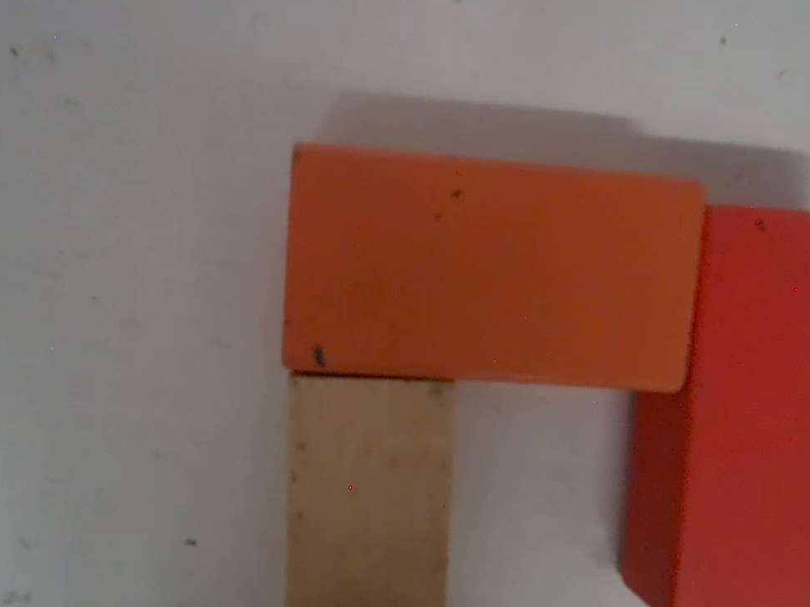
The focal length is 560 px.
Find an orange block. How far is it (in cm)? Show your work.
Pixel: (490, 266)
Edge pixels: (286, 257), (695, 294)
Size in the image = √((695 - 286)² + (294 - 257)²) = 411 px
Physical size ≈ 5.9 cm
Depth = focal length · physical size / size in the image = 560 · 5.9 / 411 = 8.0 cm
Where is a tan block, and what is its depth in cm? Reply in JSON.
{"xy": [368, 525], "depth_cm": 8.1}
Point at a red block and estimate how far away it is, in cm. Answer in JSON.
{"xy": [770, 422], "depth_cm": 8.3}
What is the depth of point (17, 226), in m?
0.088
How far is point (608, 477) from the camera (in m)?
0.098
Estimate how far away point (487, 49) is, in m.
0.089
